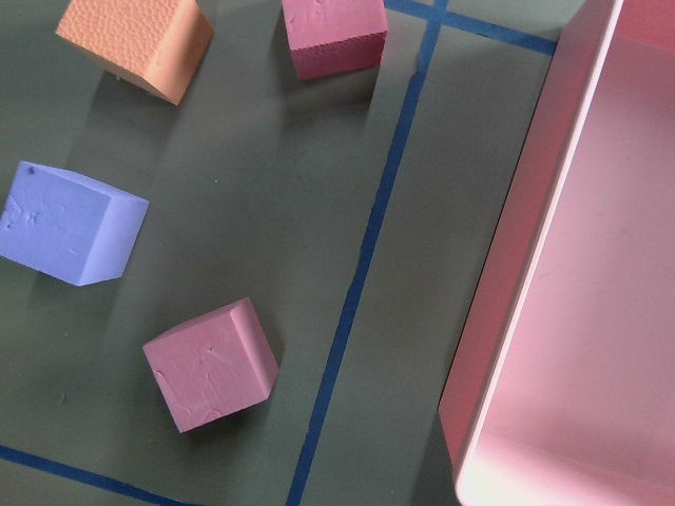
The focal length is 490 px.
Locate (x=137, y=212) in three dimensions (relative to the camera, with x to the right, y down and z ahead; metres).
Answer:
(-0.141, -0.027, 0.341)

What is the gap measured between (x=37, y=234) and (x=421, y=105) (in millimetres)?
266

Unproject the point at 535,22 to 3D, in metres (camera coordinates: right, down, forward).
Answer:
(0.139, -0.163, 0.346)

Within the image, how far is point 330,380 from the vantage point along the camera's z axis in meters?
0.357

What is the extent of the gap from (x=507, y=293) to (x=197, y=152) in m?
0.232

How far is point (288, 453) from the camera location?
36.0cm

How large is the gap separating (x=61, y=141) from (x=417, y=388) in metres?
0.315

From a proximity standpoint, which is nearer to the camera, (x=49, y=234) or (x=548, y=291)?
(x=49, y=234)

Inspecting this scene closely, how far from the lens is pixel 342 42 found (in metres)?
0.296

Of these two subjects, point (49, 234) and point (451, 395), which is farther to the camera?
point (451, 395)

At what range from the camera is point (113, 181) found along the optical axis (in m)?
0.354

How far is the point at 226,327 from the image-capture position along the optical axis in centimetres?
29.9

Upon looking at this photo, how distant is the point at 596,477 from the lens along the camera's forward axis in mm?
338

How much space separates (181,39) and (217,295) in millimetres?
174

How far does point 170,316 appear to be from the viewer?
0.357 m

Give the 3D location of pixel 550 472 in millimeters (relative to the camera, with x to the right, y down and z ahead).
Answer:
(140, 147, 323)

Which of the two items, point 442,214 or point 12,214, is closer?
point 12,214

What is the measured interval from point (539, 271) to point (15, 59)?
408 mm

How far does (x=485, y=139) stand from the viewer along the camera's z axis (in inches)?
13.74

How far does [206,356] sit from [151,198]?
0.129 m

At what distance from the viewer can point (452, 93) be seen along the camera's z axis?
34.8 cm
